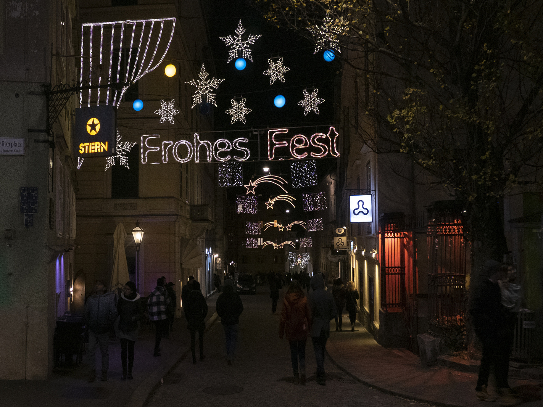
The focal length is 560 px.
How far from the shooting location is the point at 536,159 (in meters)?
13.5

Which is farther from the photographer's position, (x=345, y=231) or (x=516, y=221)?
(x=345, y=231)

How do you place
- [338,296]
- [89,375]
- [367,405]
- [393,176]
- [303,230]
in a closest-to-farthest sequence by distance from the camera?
[367,405] < [89,375] < [393,176] < [338,296] < [303,230]

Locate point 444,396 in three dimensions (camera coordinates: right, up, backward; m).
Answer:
(2.64, -2.94, -8.58)

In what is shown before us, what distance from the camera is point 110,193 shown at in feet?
80.6

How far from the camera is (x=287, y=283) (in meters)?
59.6

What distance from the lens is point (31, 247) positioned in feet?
33.6

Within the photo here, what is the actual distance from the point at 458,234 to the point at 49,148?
8.70 m

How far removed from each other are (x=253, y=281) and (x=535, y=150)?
127ft

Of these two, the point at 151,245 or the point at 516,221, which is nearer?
the point at 516,221

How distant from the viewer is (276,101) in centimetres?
1764

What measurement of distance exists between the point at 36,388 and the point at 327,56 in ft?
36.4

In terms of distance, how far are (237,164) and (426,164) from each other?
14.2 metres

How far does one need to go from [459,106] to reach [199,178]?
2640 centimetres

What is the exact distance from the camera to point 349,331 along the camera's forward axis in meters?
18.8

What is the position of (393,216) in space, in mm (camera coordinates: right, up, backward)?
(3237, -355, -14936)

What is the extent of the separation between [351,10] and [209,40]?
2901 centimetres

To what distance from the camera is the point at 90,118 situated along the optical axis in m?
12.0

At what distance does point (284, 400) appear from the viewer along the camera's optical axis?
8.80m

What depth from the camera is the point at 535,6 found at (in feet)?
41.3

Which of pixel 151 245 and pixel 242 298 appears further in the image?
pixel 242 298

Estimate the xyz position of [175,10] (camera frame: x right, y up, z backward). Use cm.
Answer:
(-419, 844, -2455)

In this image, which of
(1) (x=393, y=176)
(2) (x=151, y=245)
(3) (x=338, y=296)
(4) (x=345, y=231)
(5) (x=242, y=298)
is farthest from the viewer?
(5) (x=242, y=298)
